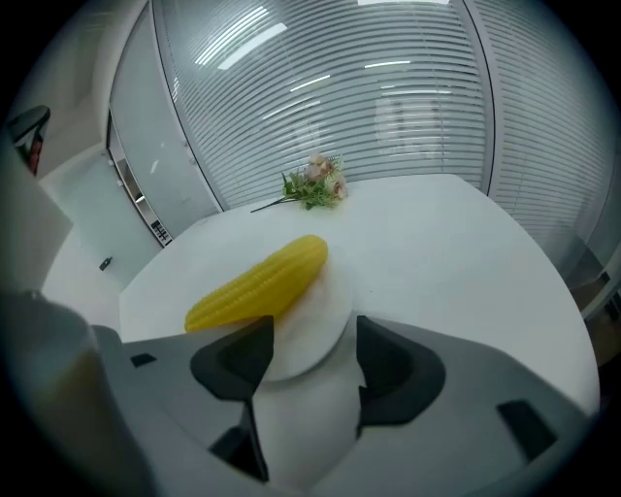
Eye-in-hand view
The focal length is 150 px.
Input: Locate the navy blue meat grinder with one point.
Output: Not in frame.
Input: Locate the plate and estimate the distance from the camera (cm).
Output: (315, 312), 12.2 cm
